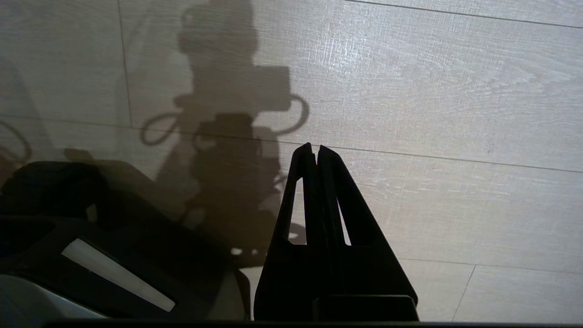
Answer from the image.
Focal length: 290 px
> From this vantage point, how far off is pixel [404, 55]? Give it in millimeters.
About 402 mm.
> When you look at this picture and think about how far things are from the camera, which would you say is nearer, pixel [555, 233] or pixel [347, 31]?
Pixel [347, 31], it seems.
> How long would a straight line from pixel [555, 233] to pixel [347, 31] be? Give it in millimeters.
About 513 mm apart.
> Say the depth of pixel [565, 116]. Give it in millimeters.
436 mm from the camera.
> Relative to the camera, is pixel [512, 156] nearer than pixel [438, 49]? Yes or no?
No.
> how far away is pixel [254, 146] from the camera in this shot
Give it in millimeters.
It's 452 mm away.
